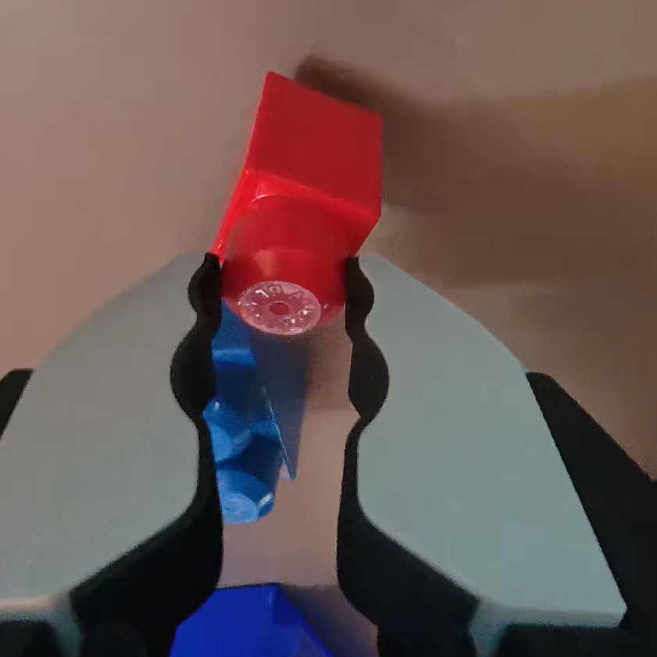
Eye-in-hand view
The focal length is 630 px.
Seen from the camera, the red one-stud block @ (308, 155) lies at a depth of 13.7 cm.
Pixel (94, 116) is at a depth of 17.6 cm.
Pixel (358, 462) appears at a camera distance of 7.9 cm.
The range from the camera to the blue block @ (244, 432) is 18.0 cm.
The distance between the camera and pixel (283, 648) comes out to 31.5 cm.
